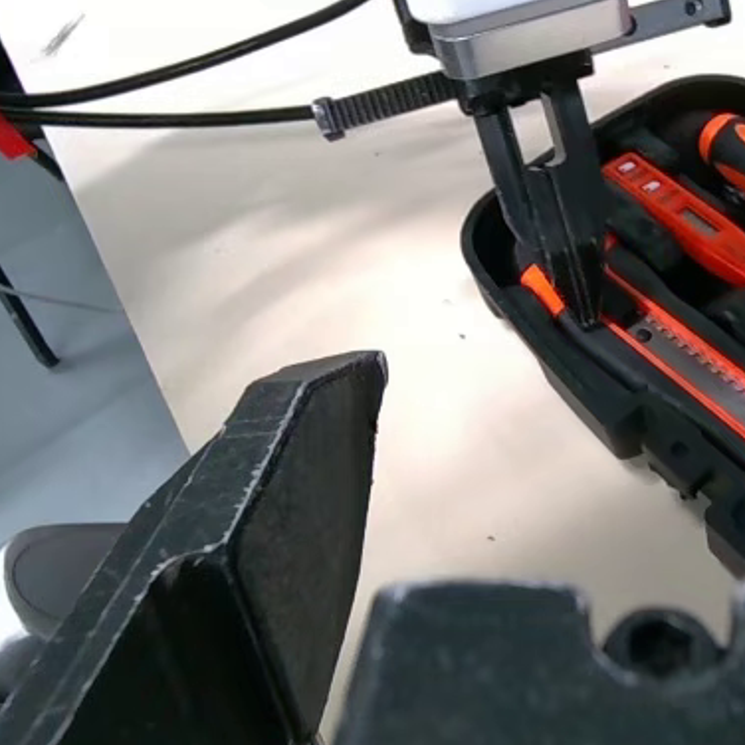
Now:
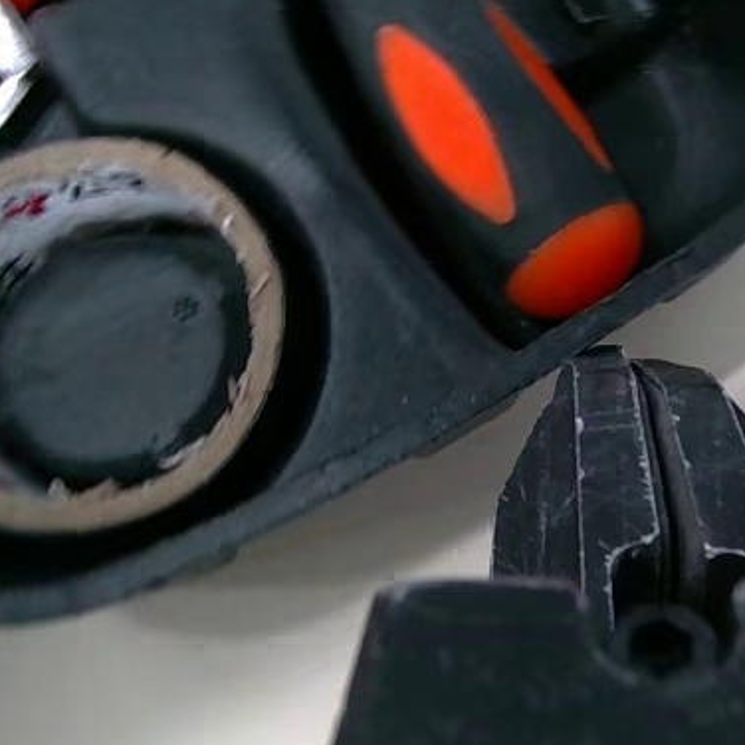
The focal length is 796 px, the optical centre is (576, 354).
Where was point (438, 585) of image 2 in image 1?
on the gripper
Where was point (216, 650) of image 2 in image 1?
out of view
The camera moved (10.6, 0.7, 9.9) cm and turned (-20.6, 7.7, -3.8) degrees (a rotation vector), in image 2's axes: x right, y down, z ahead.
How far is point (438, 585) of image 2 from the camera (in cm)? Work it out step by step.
In image 1: it moves with the camera, so can't triangulate
Depth by eye ≈ 6.1 cm
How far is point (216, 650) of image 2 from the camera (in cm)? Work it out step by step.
In image 1: out of view, so can't triangulate
Depth by eye ≈ 11.3 cm
